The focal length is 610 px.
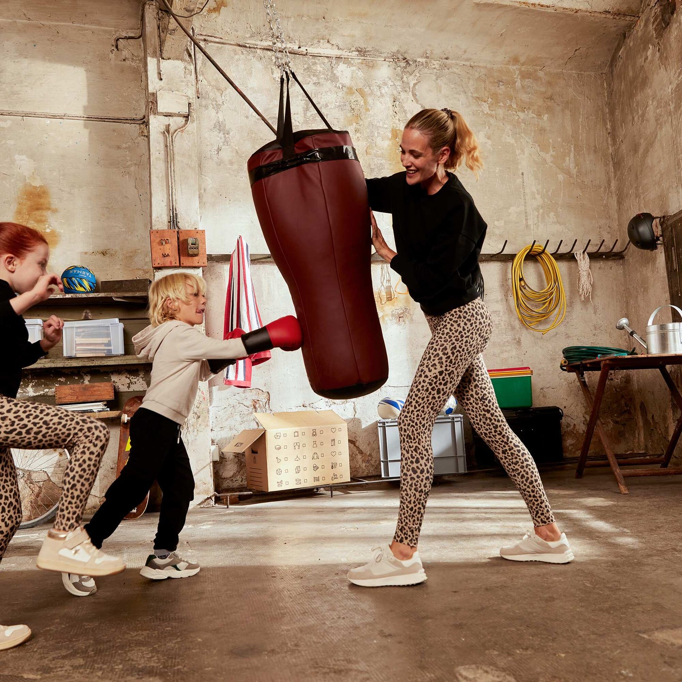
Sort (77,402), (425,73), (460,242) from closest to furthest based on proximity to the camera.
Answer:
(460,242)
(77,402)
(425,73)

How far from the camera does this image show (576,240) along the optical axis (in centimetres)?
559

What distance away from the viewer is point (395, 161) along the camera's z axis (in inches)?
211

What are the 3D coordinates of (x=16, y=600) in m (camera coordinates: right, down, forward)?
(-1.08, 0.86, 2.03)

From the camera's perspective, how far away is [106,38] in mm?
4906

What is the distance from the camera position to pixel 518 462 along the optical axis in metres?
2.13

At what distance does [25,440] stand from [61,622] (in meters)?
0.55

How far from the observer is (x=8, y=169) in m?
4.66

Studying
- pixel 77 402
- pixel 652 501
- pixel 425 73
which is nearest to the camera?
pixel 652 501

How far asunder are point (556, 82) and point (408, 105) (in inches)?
58.7

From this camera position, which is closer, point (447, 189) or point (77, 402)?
point (447, 189)

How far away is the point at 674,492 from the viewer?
356cm

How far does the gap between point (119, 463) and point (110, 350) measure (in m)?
0.80

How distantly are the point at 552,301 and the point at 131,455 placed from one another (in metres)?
4.30

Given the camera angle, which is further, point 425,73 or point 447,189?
point 425,73

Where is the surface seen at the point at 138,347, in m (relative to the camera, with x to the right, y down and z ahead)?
(-0.77, 0.02, 2.33)

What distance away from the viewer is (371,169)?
528 cm

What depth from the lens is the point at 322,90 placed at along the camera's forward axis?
525 cm

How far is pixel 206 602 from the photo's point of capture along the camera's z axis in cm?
188

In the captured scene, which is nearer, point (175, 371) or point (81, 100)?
point (175, 371)

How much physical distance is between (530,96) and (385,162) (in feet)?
5.25

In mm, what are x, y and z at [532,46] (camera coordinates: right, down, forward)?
(1744, -2677, 5562)

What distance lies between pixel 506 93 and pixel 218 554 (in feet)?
16.0
